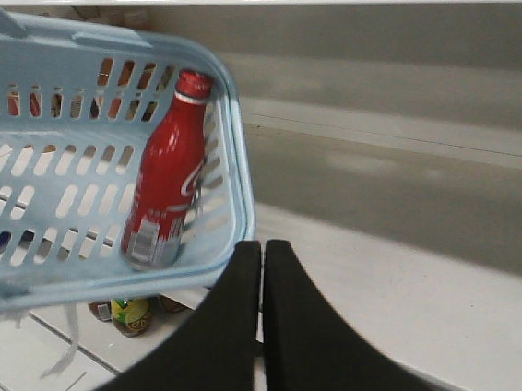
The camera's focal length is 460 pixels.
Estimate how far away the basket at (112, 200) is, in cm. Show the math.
Real span: about 18.9 cm
Endpoints: (112, 27), (112, 299)
Span in pixels = 299 - 27 = 272 px
Depth = focal length * real span / span in pixels = 460 * 18.9 / 272 = 32.0 cm
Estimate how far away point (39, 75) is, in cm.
35.6
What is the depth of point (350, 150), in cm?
67.7
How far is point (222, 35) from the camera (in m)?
0.77
